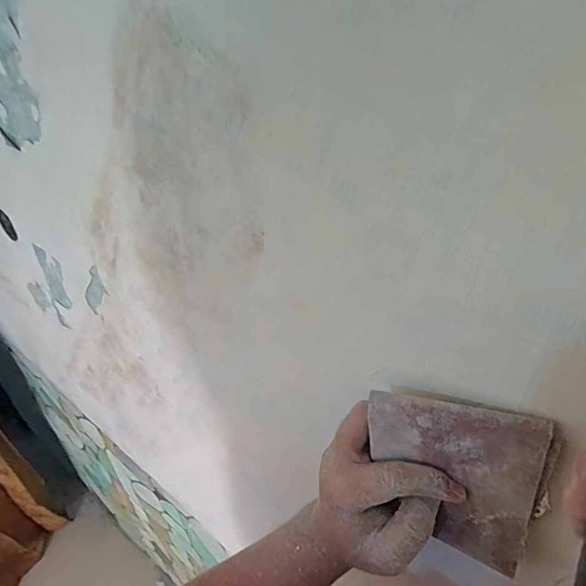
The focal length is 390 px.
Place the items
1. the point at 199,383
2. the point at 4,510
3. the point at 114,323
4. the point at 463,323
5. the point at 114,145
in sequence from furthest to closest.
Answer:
the point at 4,510
the point at 114,323
the point at 199,383
the point at 114,145
the point at 463,323

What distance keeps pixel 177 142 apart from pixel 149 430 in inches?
23.43

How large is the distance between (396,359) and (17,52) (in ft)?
1.50

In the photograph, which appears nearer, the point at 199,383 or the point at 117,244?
the point at 117,244

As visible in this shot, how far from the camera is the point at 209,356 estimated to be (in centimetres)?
43.2

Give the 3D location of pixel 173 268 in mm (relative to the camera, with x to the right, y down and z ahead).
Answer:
(-116, -24, 386)

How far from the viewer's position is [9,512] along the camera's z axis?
1.48 m

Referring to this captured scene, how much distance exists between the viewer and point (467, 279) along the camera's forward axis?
0.682ft

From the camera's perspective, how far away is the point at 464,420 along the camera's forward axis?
231 mm

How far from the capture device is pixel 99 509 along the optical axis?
1773 mm

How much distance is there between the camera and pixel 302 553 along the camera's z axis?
0.31m

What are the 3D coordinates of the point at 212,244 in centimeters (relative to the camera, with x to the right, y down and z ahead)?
(-6.8, -4.1, 33.5)

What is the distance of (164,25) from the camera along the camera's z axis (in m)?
0.25

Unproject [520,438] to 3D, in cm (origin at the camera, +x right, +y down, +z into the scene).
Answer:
(12.6, 8.1, 21.8)

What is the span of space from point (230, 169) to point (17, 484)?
1.67 m

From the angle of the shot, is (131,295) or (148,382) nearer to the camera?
(131,295)

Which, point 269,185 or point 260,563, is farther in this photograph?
point 260,563

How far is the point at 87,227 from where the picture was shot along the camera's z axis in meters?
0.46

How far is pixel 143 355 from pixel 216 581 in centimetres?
32.4

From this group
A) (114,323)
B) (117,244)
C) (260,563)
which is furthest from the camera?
(114,323)

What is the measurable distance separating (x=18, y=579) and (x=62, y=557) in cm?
15.5

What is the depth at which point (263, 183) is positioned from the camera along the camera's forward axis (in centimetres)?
26.9

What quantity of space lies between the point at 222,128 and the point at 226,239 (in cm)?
8.5
